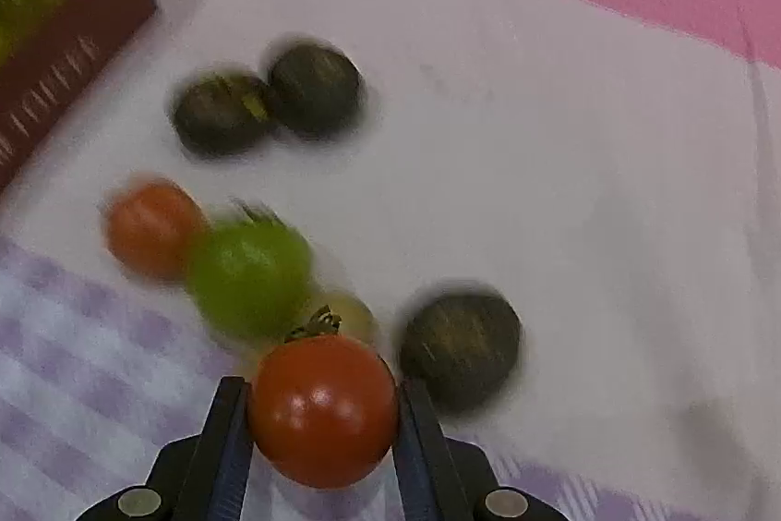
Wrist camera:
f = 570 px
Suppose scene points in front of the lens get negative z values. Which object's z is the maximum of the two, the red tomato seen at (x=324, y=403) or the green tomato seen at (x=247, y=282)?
the red tomato
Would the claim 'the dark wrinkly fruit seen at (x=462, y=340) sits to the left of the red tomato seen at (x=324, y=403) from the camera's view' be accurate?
no
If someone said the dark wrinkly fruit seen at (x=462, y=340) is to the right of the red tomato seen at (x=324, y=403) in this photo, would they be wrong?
no
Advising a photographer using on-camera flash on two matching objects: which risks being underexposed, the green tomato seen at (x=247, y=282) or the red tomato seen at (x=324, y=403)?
the green tomato
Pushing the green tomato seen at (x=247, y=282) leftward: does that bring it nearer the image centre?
no
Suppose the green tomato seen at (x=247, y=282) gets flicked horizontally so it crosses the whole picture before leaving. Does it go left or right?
right
